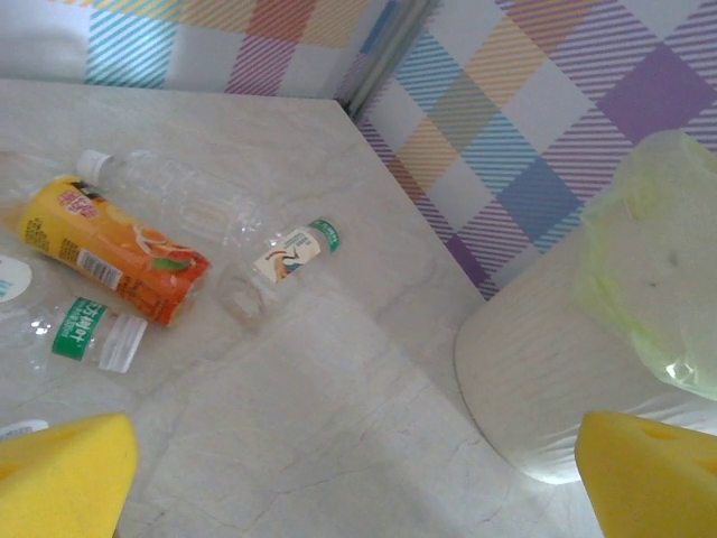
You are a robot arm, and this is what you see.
which direction does the orange juice bottle at column 58, row 215 need to go to line up with the gripper, right or left as seen in the picture?
A: right
B: left

A

Would the white cap at column 123, row 341 be too far for the gripper if its fingertips can move just 0.5 metres?
A: No
B: Yes

A

On the screen, to get to the white cap at column 123, row 341, which vertical direction does the orange juice bottle at column 58, row 215 need to take?
A: up
B: down

B

Would going 0.42 metres forward leave the gripper's fingertips short of the orange juice bottle at column 58, row 215?
A: Yes
B: No

B

